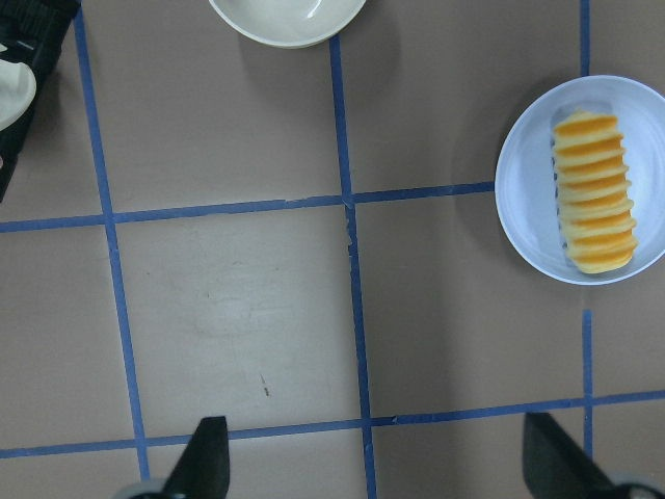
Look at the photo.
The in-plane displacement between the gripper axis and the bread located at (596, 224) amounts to 22.9 centimeters right and 5.0 centimeters up.
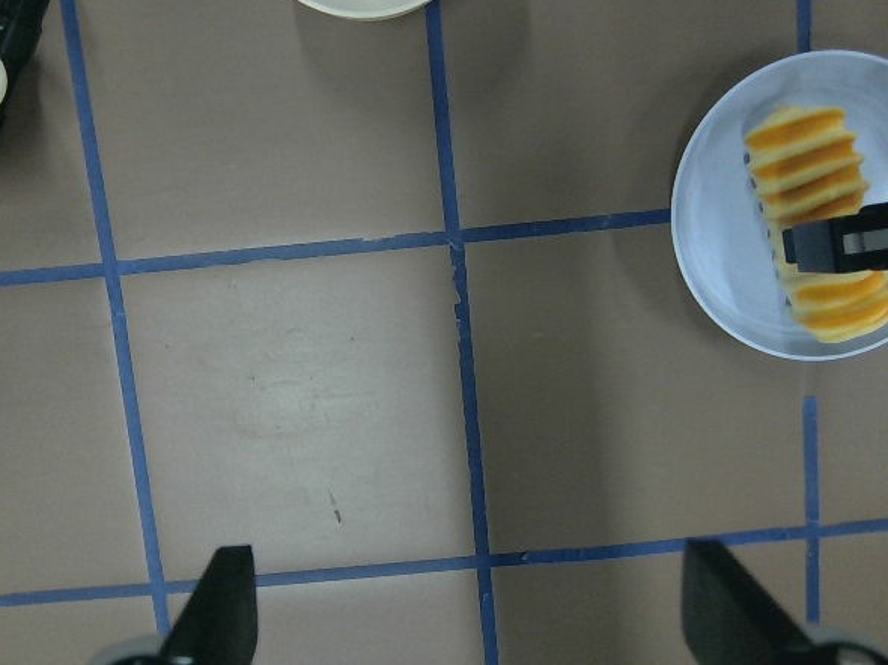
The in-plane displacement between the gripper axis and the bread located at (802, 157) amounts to 22.8 centimeters right and 11.9 centimeters up.
